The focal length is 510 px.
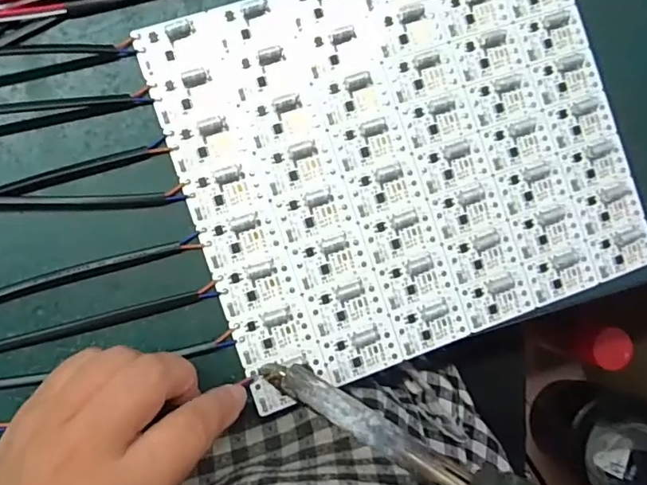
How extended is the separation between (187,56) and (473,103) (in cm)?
15.5

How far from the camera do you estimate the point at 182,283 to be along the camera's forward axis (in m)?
0.25

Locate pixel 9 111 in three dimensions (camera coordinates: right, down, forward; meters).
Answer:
(-0.152, -0.064, 0.234)

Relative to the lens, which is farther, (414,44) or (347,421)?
(414,44)

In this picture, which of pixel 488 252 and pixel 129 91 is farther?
pixel 488 252

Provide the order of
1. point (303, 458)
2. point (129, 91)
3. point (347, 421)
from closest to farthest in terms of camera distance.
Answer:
point (347, 421) → point (129, 91) → point (303, 458)

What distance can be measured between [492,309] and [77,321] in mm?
215

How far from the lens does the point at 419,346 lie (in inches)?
11.03

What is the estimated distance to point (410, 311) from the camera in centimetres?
27.8

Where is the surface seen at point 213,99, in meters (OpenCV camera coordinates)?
(-0.056, -0.073, 0.254)

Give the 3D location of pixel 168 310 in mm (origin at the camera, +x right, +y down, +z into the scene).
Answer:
(-78, 34, 254)

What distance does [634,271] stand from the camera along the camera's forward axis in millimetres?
305

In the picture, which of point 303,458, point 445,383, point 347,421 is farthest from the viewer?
point 445,383

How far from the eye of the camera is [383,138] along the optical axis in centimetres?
27.4

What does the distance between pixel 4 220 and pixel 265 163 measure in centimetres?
13.0

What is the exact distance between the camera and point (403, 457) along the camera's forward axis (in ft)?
0.68

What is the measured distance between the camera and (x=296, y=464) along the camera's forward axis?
26.5cm

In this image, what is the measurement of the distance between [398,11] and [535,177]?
0.385 feet

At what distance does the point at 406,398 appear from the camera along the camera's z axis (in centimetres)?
35.7

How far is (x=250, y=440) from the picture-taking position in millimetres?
290

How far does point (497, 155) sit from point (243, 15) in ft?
0.51

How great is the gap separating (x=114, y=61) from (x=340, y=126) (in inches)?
4.69

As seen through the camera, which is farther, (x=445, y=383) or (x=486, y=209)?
(x=445, y=383)
